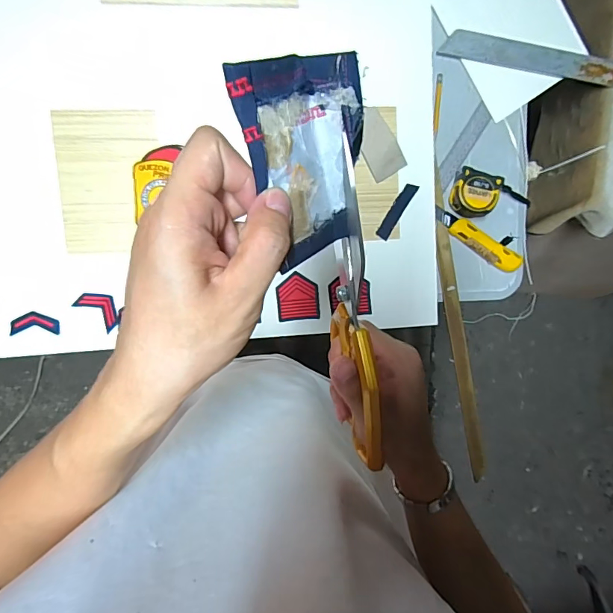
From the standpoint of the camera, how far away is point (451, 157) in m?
0.649

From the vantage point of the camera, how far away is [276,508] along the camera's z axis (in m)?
0.285

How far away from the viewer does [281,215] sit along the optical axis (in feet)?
0.654

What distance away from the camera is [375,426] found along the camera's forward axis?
10.75 inches

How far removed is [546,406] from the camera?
1.537 m

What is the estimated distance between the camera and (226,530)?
0.269 metres

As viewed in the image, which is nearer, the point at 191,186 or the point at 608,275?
the point at 191,186

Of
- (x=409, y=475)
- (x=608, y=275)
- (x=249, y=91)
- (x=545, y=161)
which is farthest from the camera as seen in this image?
(x=608, y=275)

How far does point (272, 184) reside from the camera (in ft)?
0.675

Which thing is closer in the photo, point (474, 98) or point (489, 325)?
point (474, 98)

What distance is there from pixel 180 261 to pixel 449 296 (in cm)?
56.7

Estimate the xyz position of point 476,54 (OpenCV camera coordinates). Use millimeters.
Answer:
(256, -379, 627)

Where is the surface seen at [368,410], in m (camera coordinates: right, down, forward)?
(0.040, 0.066, 0.269)

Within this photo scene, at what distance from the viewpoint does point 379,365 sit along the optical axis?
306 millimetres

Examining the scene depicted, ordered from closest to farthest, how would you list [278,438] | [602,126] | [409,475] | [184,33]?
1. [409,475]
2. [278,438]
3. [184,33]
4. [602,126]

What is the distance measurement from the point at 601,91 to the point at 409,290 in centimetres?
45.2

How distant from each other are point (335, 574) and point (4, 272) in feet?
2.003

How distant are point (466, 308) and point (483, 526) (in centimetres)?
81.8

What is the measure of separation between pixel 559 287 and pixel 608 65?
2.801ft

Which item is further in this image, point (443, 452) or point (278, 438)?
point (443, 452)

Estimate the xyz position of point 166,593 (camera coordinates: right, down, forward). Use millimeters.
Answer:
(-72, 149, 222)

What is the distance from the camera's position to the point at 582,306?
1429mm

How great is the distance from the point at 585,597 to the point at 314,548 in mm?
1949
